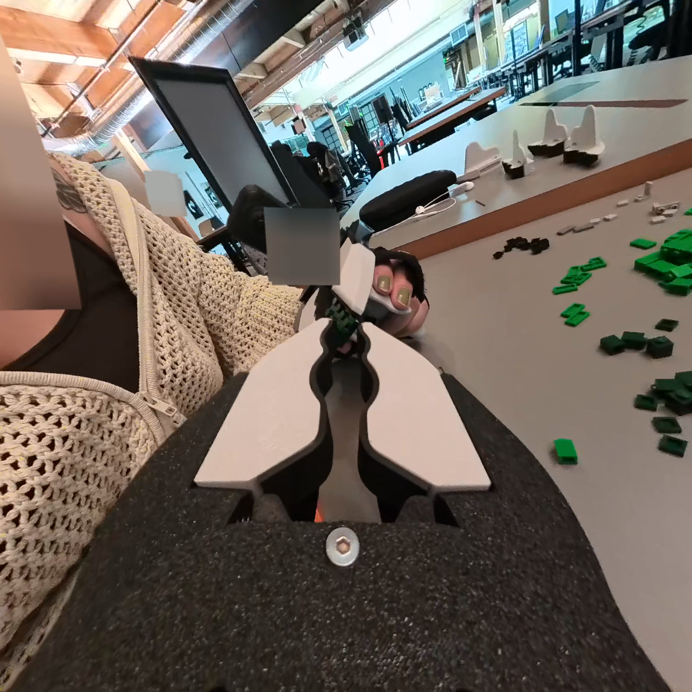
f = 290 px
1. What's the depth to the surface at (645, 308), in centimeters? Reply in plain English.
20.4 centimetres, roughly.
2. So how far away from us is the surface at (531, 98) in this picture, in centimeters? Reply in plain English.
106.2 centimetres from the camera.
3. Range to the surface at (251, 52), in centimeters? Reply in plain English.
381.6 centimetres or so.
